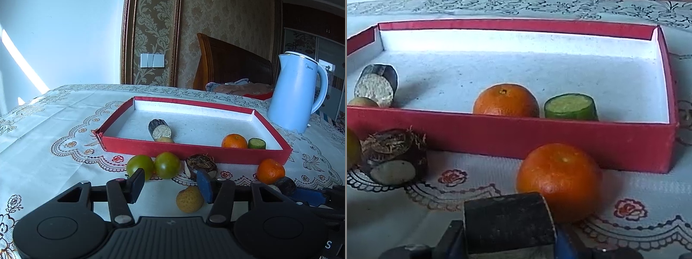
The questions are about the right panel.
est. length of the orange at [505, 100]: 4 cm
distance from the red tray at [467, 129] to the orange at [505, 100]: 3 cm
